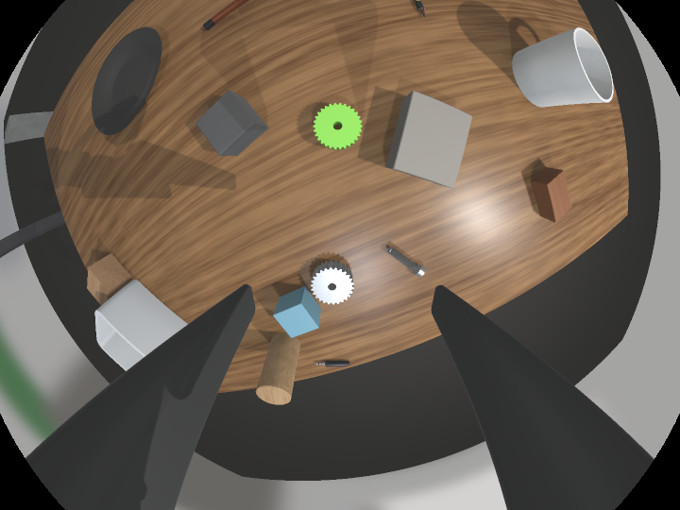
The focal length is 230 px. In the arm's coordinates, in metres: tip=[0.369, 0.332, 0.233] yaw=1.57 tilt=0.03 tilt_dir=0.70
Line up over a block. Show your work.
Block: at (297, 312)
Going straight down, the gripper lands at: (340, 214)
Error right in the image ≈ -0.044 m
Error up in the image ≈ -0.092 m
Image right, in the arm's axes = (cos(yaw), sin(yaw)) = (cos(1.57), sin(1.57)) = (0.001, 1.000)
Image up, in the arm's axes = (-sin(yaw), cos(yaw)) = (-1.000, 0.001)
Move = error right × image right + error up × image up = -0.044 × (0.001, 1.000) + (-0.092) × (-1.000, 0.001) = (0.092, -0.044) m
Target = tip + move = (0.369, 0.332) + (0.092, -0.044) = (0.461, 0.288) m
Length of the move = √(0.092² + (-0.044)²) = 0.102 m
Lined up to begin with (within 0.02 m)? 0.102 ≥ 0.02, so no
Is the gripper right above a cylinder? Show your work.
Cylinder: at (279, 370)
Going straight down, the gripper lands at: (340, 214)
Error right in the image ≈ -0.069 m
Error up in the image ≈ -0.155 m
Image right, in the arm's axes = (cos(yaw), sin(yaw)) = (cos(1.57), sin(1.57)) = (0.001, 1.000)
Image up, in the arm's axes = (-sin(yaw), cos(yaw)) = (-1.000, 0.001)
Move = error right × image right + error up × image up = -0.069 × (0.001, 1.000) + (-0.155) × (-1.000, 0.001) = (0.155, -0.069) m
Target = tip + move = (0.369, 0.332) + (0.155, -0.069) = (0.524, 0.263) m
Length of the move = √(0.155² + (-0.069)²) = 0.170 m
Lined up (within 0.02 m)? 0.170 ≥ 0.02, so no
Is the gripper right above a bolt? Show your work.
Bolt: at (407, 262)
Going straight down, the gripper lands at: (340, 214)
Error right in the image ≈ 0.071 m
Error up in the image ≈ -0.049 m
Image right, in the arm's axes = (cos(yaw), sin(yaw)) = (cos(1.57), sin(1.57)) = (0.001, 1.000)
Image up, in the arm's axes = (-sin(yaw), cos(yaw)) = (-1.000, 0.001)
Move = error right × image right + error up × image up = 0.071 × (0.001, 1.000) + (-0.049) × (-1.000, 0.001) = (0.049, 0.071) m
Target = tip + move = (0.369, 0.332) + (0.049, 0.071) = (0.418, 0.403) m
Length of the move = √(0.049² + 0.071²) = 0.086 m
Lined up (within 0.02 m)? 0.086 ≥ 0.02, so no
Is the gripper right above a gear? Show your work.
Gear: at (331, 276)
Going straight down, the gripper lands at: (340, 214)
Error right in the image ≈ -0.009 m
Error up in the image ≈ -0.060 m
Image right, in the arm's axes = (cos(yaw), sin(yaw)) = (cos(1.57), sin(1.57)) = (0.001, 1.000)
Image up, in the arm's axes = (-sin(yaw), cos(yaw)) = (-1.000, 0.001)
Move = error right × image right + error up × image up = -0.009 × (0.001, 1.000) + (-0.060) × (-1.000, 0.001) = (0.060, -0.009) m
Target = tip + move = (0.369, 0.332) + (0.060, -0.009) = (0.429, 0.323) m
Length of the move = √(0.060² + (-0.009)²) = 0.061 m
Lined up (within 0.02 m)? 0.061 ≥ 0.02, so no
